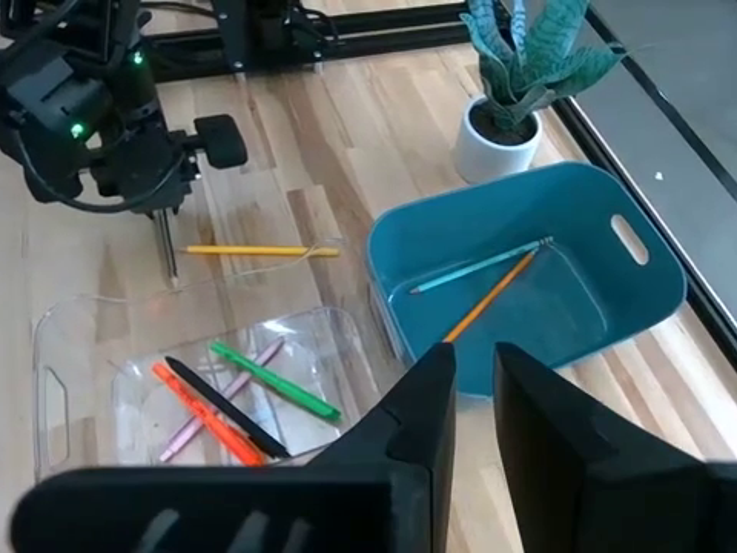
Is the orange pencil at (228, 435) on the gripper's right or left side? Left.
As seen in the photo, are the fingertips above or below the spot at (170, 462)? In the photo, the fingertips are above the spot at (170, 462).
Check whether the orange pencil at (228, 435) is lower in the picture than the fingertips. Yes.
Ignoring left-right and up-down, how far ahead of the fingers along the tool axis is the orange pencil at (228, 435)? Still 269 mm.
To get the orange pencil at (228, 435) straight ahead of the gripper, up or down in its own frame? Move the gripper down.
